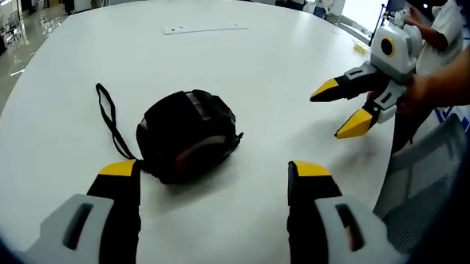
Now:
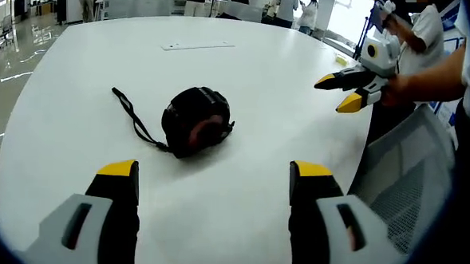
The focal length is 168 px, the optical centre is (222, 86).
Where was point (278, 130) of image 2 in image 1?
[298, 139]
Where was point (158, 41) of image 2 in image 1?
[159, 25]
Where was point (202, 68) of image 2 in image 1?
[206, 55]
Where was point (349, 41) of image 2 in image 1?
[364, 29]
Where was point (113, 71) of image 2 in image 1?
[103, 63]
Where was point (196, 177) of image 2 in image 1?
[187, 208]
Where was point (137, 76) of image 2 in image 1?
[128, 67]
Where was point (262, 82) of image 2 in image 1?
[278, 72]
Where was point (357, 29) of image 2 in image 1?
[373, 16]
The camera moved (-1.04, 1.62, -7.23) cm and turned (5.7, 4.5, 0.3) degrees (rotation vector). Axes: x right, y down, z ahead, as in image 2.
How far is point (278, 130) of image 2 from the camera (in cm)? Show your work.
In image 1: (298, 139)
Lens distortion: too large to triangulate
Depth by eye ≈ 28.5 cm
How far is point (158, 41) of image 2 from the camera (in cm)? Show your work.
In image 1: (159, 25)
Lens distortion: too large to triangulate
Depth by eye ≈ 56.6 cm
